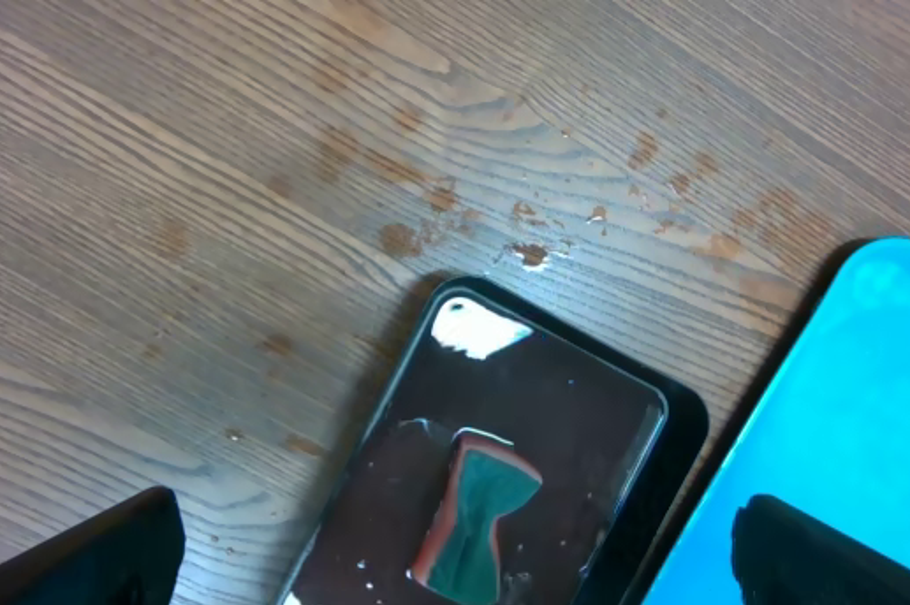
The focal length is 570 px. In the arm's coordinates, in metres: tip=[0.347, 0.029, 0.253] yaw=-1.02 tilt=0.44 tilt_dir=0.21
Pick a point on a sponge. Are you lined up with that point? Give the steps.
Sponge: at (495, 482)
Going straight down, the gripper lands at: (390, 355)
Gap right in the picture: about 0.063 m
Gap up in the picture: about -0.077 m
Picture right, in the arm's axes = (cos(yaw), sin(yaw)) = (cos(-1.02), sin(-1.02)) = (0.523, -0.852)
Picture up, in the arm's axes = (-sin(yaw), cos(yaw)) = (0.852, 0.523)
Move = gap right * picture right + gap up * picture up = 0.063 * (0.523, -0.852) + (-0.077) * (0.852, 0.523) = (-0.033, -0.094) m
New position = tip + move = (0.347, 0.029) + (-0.033, -0.094) = (0.314, -0.065) m
Length of the move = sqrt((-0.033)^2 + (-0.094)^2) = 0.100 m
Lined up (within 0.02 m)? 0.100 >= 0.02, so no
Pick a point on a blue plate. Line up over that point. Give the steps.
Blue plate: at (877, 442)
Going straight down, the gripper lands at: (390, 355)
Gap right in the picture: about 0.339 m
Gap up in the picture: about -0.063 m
Picture right, in the arm's axes = (cos(yaw), sin(yaw)) = (cos(-1.02), sin(-1.02)) = (0.523, -0.852)
Picture up, in the arm's axes = (-sin(yaw), cos(yaw)) = (0.852, 0.523)
Move = gap right * picture right + gap up * picture up = 0.339 * (0.523, -0.852) + (-0.063) * (0.852, 0.523) = (0.124, -0.322) m
New position = tip + move = (0.347, 0.029) + (0.124, -0.322) = (0.471, -0.293) m
Length of the move = sqrt(0.124^2 + (-0.322)^2) = 0.345 m
Lined up before the move (within 0.02 m)? 0.345 >= 0.02, so no
